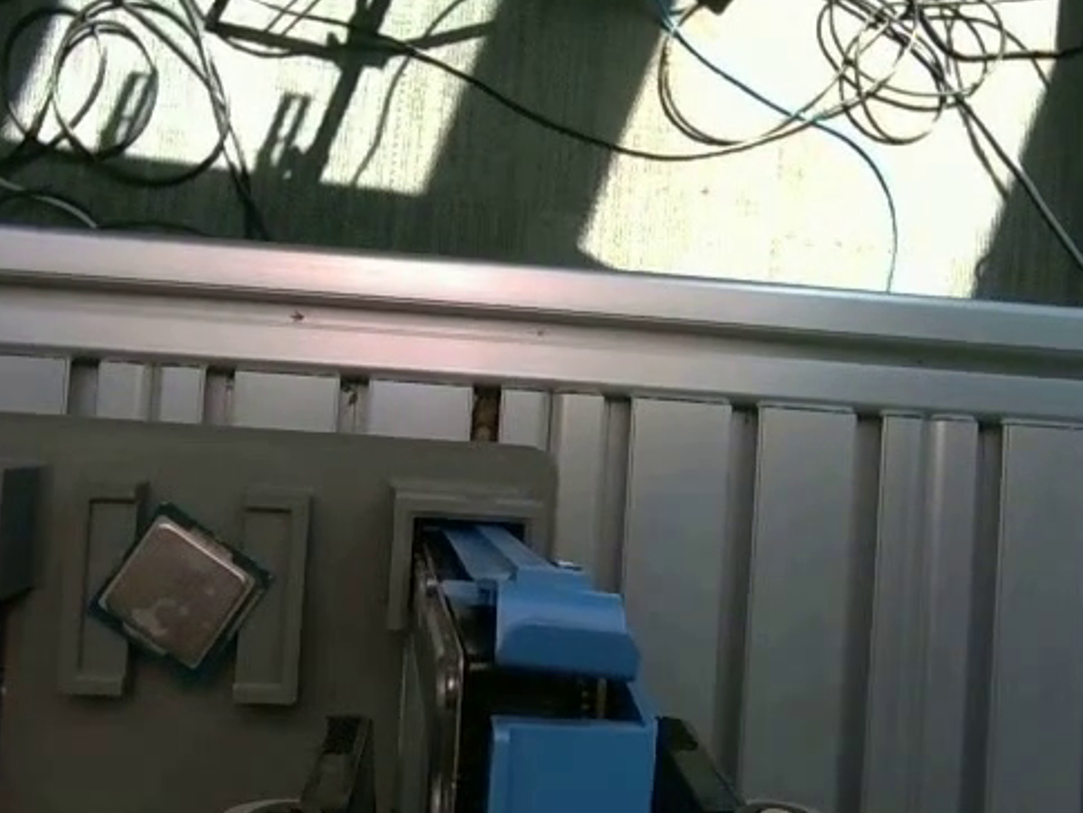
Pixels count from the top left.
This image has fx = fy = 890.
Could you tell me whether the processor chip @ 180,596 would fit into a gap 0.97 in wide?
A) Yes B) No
B) No
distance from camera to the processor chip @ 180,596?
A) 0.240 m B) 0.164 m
A) 0.240 m
